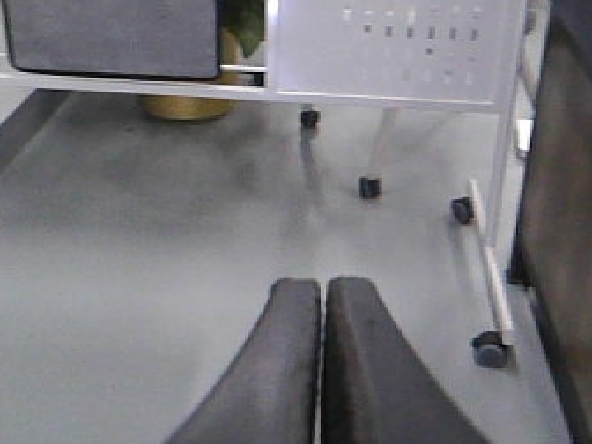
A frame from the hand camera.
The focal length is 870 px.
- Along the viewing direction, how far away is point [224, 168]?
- Its depth is about 2.31 m.
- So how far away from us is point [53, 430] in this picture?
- 1.49 m.
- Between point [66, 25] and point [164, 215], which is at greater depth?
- My answer is point [164, 215].
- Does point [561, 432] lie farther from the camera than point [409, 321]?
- No.
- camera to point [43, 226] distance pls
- About 2.03 m from the camera.
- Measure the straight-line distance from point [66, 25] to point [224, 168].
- Just about 0.76 m.
